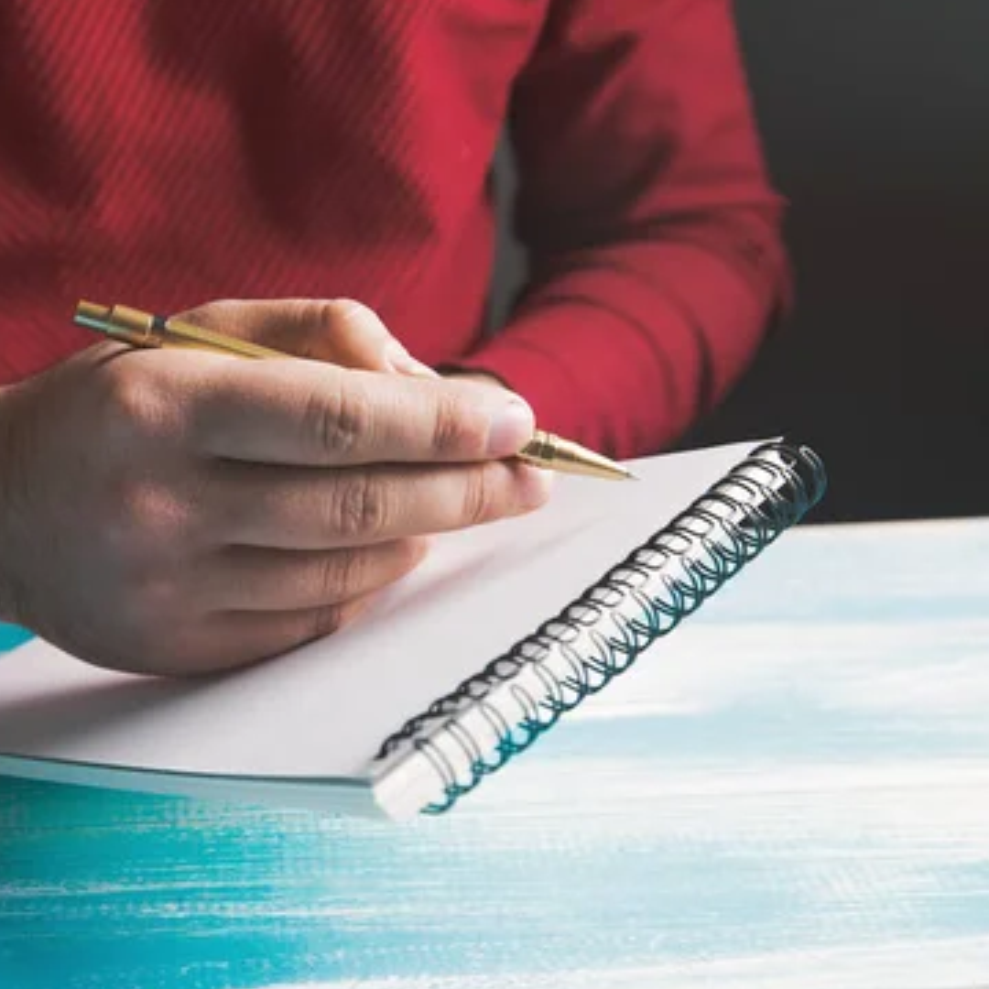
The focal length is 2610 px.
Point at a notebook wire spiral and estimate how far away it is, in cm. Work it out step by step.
Location: (600, 630)
Edge pixels: (380, 800), (820, 460)
Apparent size = √((820 − 380)² + (800 − 460)²) = 556 px
Actual size ≈ 12.0 cm
Distance = focal length × actual size ÷ apparent size = 2610 × 12.0 ÷ 556 = 56.3 cm
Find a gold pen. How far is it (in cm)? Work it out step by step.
Location: (215, 342)
Edge pixels: (78, 303), (627, 473)
Apparent size = √((627 − 78)² + (473 − 303)²) = 575 px
Actual size ≈ 13.2 cm
Distance = focal length × actual size ÷ apparent size = 2610 × 13.2 ÷ 575 = 59.9 cm
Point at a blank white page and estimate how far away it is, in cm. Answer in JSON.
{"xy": [328, 674], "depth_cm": 58.4}
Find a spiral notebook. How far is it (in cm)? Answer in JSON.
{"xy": [399, 657], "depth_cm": 57.9}
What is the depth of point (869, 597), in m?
0.710
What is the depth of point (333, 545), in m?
0.587
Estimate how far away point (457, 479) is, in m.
0.585
